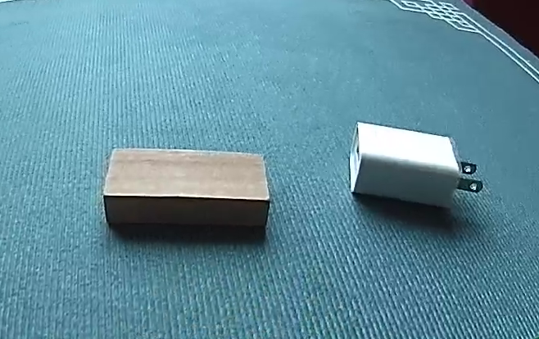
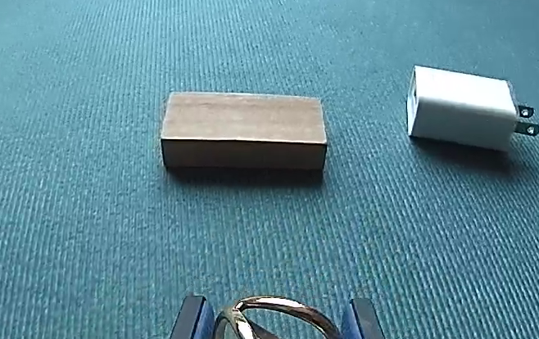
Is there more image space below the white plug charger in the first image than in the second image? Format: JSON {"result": "no"}
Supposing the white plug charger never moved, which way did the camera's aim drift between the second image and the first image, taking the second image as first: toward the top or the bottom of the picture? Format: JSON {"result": "the top"}
